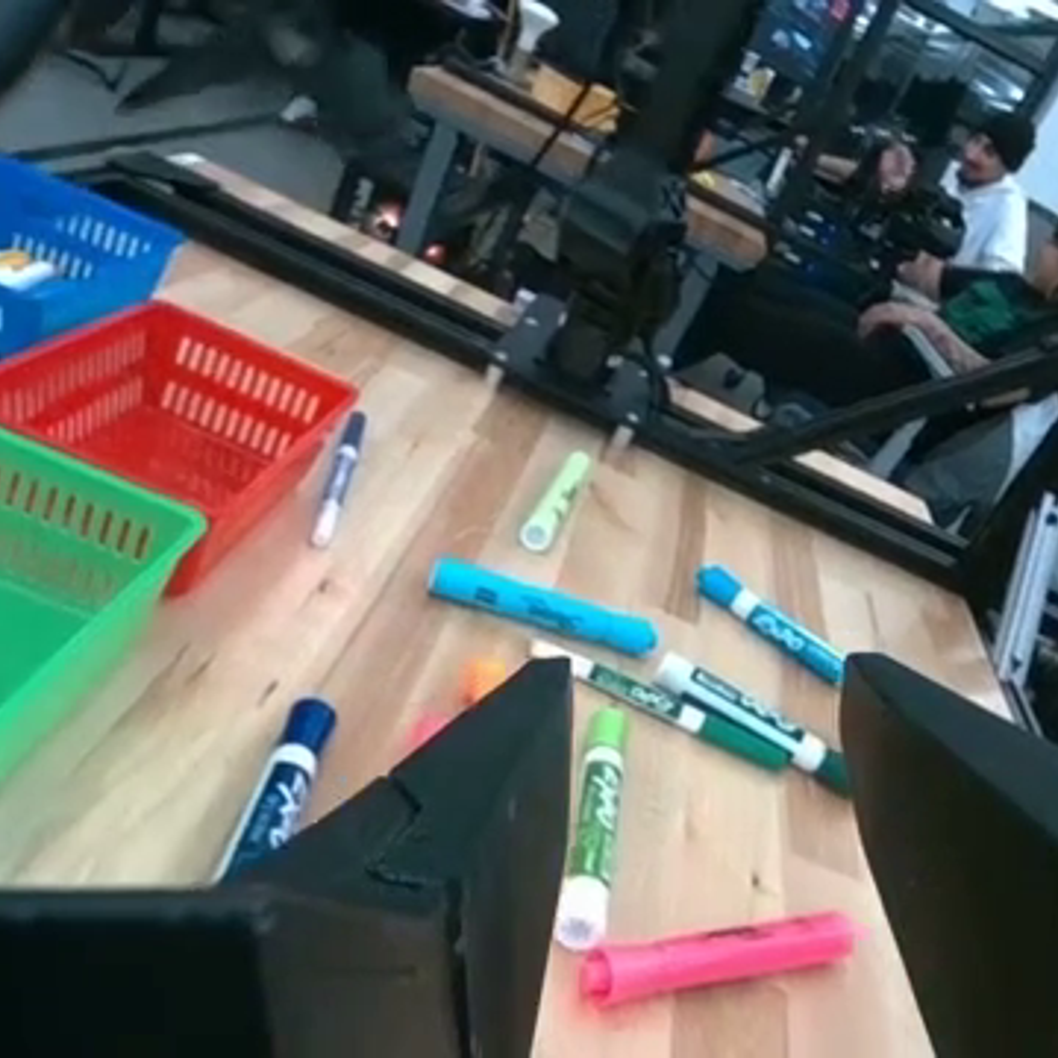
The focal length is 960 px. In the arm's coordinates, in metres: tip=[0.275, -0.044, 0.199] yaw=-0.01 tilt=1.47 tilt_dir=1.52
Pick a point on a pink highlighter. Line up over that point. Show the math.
Pink highlighter: at (633, 971)
Where the gripper would land: below the image
Offset right in the image: about 0.071 m
Offset up in the image: about 0.132 m
Image right, in the arm's axes = (cos(yaw), sin(yaw)) = (cos(-0.01), sin(-0.01)) = (1.000, -0.010)
Image up, in the arm's axes = (-sin(yaw), cos(yaw)) = (0.010, 1.000)
Move = offset right * image right + offset up * image up = 0.071 * (1.000, -0.010) + 0.132 * (0.010, 1.000) = (0.072, 0.131) m
Goal = tip + move = (0.275, -0.044) + (0.072, 0.131) = (0.347, 0.087) m
Length of the move = sqrt(0.072^2 + 0.131^2) = 0.149 m
Already lined up (within 0.02 m)? 0.149 >= 0.02, so no
